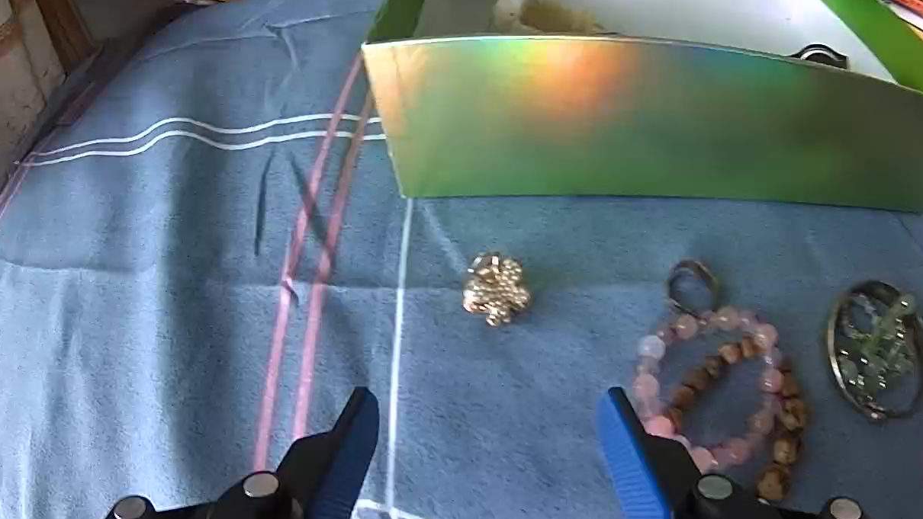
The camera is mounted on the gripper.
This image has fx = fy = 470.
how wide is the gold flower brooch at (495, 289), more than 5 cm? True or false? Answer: False.
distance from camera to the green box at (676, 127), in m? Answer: 0.148
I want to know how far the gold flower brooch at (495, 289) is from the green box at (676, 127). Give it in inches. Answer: 3.3
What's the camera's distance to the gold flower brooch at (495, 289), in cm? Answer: 15.0
